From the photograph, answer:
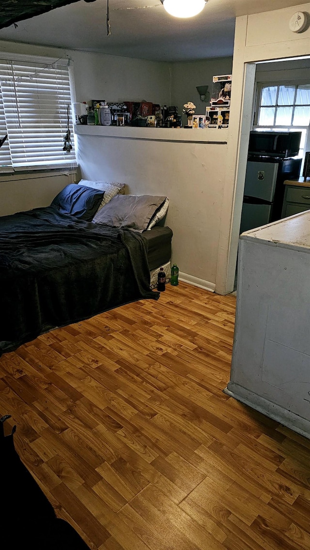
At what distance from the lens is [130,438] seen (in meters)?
1.85

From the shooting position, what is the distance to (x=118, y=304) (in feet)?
10.7

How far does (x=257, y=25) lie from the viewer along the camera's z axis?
265 cm

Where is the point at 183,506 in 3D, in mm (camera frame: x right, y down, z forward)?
(118, 964, 1510)

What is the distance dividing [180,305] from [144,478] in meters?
1.75

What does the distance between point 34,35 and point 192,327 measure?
3039 mm

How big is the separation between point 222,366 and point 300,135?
3.17 metres

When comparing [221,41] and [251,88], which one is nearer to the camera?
[251,88]

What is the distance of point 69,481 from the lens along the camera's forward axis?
1623mm

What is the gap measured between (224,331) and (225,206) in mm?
1114

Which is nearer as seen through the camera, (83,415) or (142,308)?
(83,415)

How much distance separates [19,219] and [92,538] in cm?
312

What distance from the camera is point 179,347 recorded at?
2.62 meters

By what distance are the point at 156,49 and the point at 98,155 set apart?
1.34 m

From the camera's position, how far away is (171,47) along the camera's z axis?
155 inches

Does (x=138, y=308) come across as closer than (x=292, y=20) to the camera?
No

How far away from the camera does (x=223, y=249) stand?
332cm

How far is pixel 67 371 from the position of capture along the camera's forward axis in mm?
2363

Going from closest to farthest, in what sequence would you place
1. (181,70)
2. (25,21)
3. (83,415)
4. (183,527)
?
(183,527)
(83,415)
(25,21)
(181,70)

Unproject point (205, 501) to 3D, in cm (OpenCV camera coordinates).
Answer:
(21, 96, 153)

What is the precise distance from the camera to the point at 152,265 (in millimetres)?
3518

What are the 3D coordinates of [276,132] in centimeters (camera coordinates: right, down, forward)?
(143, -168, 427)

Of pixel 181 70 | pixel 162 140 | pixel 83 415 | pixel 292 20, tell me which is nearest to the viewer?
pixel 83 415
